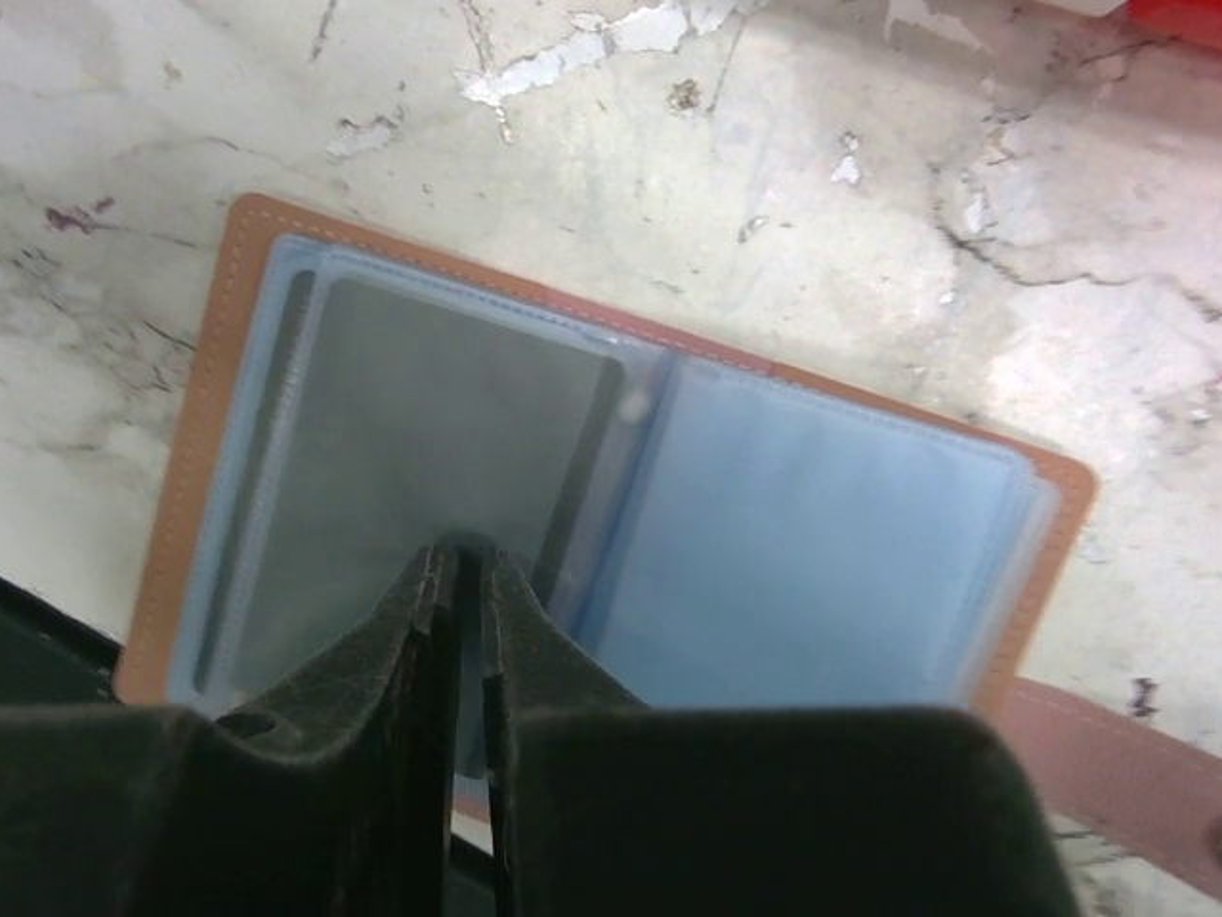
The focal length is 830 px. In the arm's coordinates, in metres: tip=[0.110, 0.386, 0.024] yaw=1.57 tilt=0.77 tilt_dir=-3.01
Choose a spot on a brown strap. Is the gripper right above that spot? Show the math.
Brown strap: pixel (1150, 791)
Going straight down, the gripper lands at: (480, 555)
Offset right in the image ~ 0.125 m
Offset up in the image ~ -0.045 m
Image right, in the arm's axes = (cos(yaw), sin(yaw)) = (cos(1.57), sin(1.57)) = (0.001, 1.000)
Image up, in the arm's axes = (-sin(yaw), cos(yaw)) = (-1.000, 0.001)
Move = offset right * image right + offset up * image up = 0.125 * (0.001, 1.000) + (-0.045) * (-1.000, 0.001) = (0.045, 0.125) m
Goal = tip + move = (0.110, 0.386) + (0.045, 0.125) = (0.155, 0.511) m
Length of the move = sqrt(0.045**2 + 0.125**2) = 0.133 m
Lined up (within 0.02 m)? 0.133 >= 0.02, so no
